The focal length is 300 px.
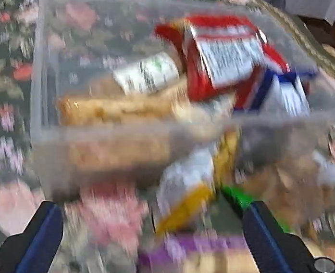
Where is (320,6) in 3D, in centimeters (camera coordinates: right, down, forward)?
(117.8, -97.3, 187.3)

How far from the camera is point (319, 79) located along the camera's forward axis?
10.02 inches

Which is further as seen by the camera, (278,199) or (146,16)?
(146,16)

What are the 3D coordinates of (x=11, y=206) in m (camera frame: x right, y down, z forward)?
(-0.109, 0.050, 0.182)

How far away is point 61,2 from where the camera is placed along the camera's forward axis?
0.741 feet

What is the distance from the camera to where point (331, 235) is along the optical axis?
21.9cm

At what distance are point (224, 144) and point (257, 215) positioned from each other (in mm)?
88

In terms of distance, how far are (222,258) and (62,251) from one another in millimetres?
102

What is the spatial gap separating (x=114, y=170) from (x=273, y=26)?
9.44 inches

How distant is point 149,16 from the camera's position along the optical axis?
269mm

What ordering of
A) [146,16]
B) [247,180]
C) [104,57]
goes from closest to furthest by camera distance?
[247,180] → [146,16] → [104,57]

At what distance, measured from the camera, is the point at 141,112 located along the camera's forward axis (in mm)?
210

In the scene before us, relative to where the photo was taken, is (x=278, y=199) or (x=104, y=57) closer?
(x=278, y=199)

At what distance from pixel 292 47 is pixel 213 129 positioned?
6.73 inches

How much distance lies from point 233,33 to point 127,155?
6.09 inches

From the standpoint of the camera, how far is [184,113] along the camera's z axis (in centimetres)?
22.2

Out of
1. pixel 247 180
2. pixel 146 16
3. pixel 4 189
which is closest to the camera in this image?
pixel 4 189

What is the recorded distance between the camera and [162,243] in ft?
0.578

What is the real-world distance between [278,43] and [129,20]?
161 millimetres

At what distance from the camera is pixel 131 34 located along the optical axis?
11.08 inches

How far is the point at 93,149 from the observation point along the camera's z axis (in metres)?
0.158

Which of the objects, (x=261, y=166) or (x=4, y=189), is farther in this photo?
(x=261, y=166)

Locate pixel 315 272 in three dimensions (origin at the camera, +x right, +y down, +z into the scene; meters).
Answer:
(0.041, 0.037, 0.068)
